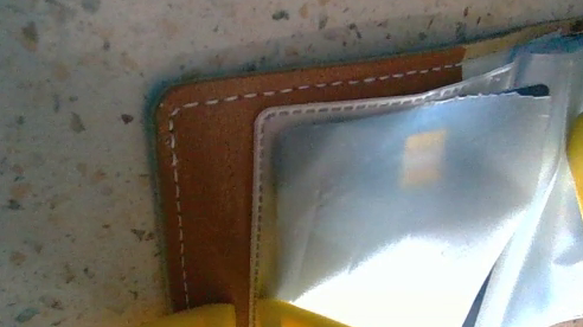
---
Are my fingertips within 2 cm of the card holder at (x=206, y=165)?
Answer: No.
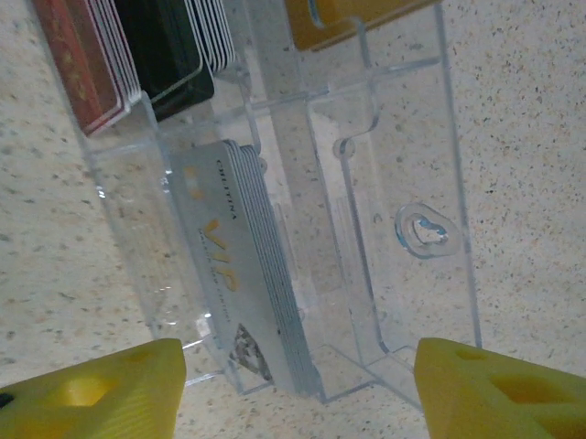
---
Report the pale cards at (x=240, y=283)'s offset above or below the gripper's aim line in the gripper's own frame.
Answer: Up 0.3 cm.
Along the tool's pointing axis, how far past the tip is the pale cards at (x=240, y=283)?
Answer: 2.7 cm.
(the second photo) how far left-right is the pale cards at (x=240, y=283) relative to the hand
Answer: Left 1.9 cm.
